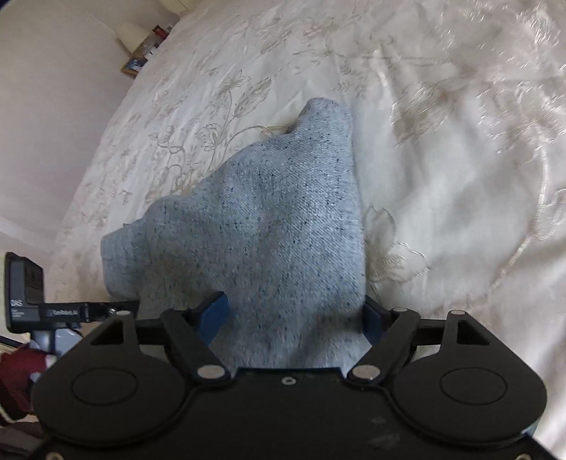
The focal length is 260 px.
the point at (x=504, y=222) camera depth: 11.1 cm
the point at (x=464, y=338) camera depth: 7.5 cm
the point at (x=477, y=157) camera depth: 12.7 cm
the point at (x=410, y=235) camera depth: 14.1 cm
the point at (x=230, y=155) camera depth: 25.3 cm
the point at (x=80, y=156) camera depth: 117.5 cm
